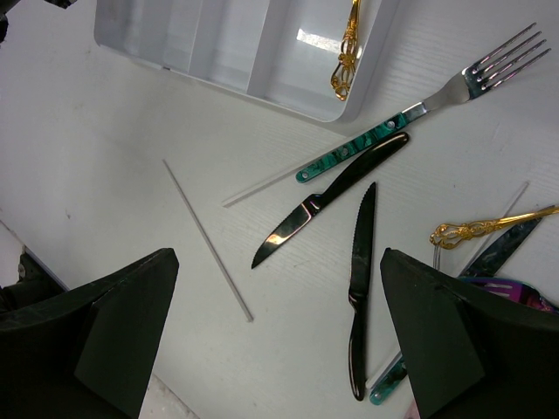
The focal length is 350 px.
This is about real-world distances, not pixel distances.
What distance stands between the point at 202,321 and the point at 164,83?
310 mm

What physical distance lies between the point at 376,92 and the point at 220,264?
25.9 cm

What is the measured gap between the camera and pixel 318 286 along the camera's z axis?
0.354 meters

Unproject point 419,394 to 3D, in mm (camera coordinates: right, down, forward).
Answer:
(45, 59, 108)

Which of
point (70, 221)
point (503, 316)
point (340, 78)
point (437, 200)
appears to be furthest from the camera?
point (70, 221)

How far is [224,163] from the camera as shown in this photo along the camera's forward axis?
1.303 ft

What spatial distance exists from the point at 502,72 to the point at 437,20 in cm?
6.4

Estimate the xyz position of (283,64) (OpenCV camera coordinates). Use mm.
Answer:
(7, -141, 336)

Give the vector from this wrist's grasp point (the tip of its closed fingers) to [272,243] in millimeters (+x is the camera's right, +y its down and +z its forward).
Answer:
(-5, 18, 226)

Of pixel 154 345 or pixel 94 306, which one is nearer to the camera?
pixel 94 306

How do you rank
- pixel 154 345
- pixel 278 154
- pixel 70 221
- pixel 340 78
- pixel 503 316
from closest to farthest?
pixel 503 316 → pixel 154 345 → pixel 340 78 → pixel 278 154 → pixel 70 221

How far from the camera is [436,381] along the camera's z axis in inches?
3.77

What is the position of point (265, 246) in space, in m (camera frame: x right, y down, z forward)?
(-0.012, 0.042, 0.380)

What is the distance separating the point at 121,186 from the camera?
50.4 cm

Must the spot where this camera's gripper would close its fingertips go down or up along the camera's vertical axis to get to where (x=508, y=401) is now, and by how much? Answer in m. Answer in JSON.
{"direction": "down", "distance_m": 0.018}

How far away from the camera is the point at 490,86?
252 mm

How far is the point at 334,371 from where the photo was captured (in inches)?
14.09

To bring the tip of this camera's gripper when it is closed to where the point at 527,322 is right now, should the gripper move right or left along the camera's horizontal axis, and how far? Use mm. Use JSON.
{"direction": "right", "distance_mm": 49}

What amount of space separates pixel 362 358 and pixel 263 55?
1.019ft

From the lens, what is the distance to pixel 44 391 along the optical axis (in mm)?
68

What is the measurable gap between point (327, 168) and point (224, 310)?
22.5 cm

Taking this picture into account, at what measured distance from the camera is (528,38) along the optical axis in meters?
0.236

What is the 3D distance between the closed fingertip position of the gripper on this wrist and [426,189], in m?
0.190

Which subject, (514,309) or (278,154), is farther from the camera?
(278,154)

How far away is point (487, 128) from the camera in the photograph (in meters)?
0.258

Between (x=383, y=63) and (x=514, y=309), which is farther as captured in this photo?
(x=383, y=63)

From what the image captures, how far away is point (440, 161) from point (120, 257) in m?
0.465
